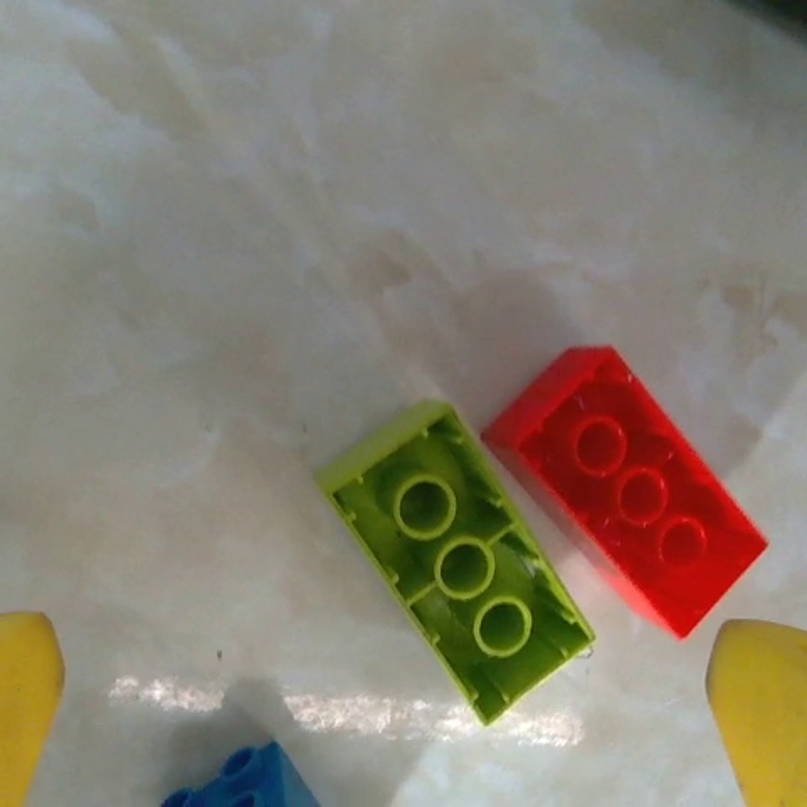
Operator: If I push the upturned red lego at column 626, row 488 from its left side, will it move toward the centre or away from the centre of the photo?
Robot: Away from the centre.
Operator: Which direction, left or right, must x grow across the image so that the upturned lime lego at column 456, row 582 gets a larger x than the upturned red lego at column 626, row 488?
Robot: Left.
